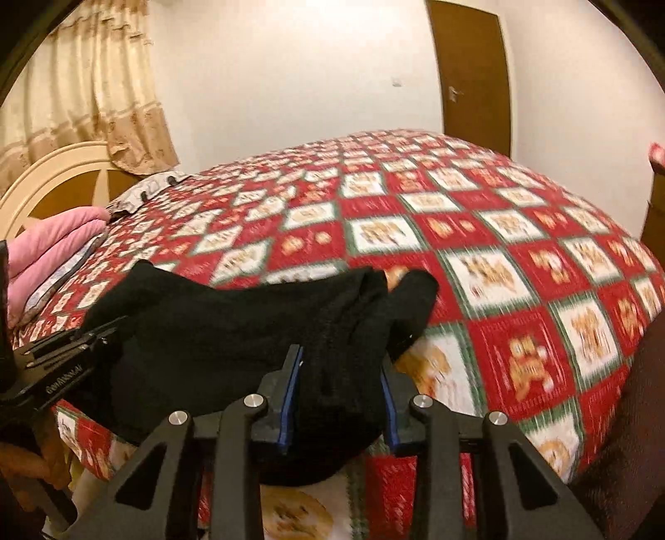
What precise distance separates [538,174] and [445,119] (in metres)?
2.039

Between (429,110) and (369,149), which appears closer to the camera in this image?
(369,149)

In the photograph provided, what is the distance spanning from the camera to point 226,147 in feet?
6.546

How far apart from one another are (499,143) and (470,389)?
3.001m

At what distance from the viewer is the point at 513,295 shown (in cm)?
20.4

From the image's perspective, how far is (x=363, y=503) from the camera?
0.368 ft

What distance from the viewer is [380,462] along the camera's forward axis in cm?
12.8

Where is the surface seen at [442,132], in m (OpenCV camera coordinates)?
(1.068, -1.531, 2.050)

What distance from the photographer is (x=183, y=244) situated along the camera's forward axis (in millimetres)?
421

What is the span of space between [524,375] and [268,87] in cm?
252.7

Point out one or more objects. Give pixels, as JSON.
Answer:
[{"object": "cream headboard", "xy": [54, 178]}]

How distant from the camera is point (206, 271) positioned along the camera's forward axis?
1.066ft

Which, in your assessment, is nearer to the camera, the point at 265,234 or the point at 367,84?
the point at 265,234

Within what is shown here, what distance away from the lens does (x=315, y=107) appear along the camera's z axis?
1.882 meters

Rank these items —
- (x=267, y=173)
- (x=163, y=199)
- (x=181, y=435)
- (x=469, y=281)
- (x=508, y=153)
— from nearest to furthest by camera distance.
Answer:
(x=181, y=435) < (x=469, y=281) < (x=267, y=173) < (x=163, y=199) < (x=508, y=153)

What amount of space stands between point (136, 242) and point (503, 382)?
0.771 metres

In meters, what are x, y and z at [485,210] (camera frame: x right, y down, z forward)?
(0.234, -0.117, 0.336)

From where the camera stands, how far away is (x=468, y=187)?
0.420m
